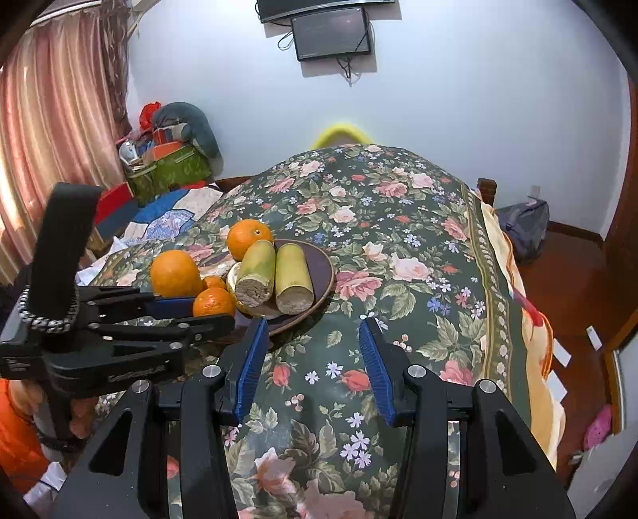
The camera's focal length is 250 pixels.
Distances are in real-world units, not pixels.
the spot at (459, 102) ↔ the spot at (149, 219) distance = 1602 millimetres
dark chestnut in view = no
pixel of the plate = (325, 276)
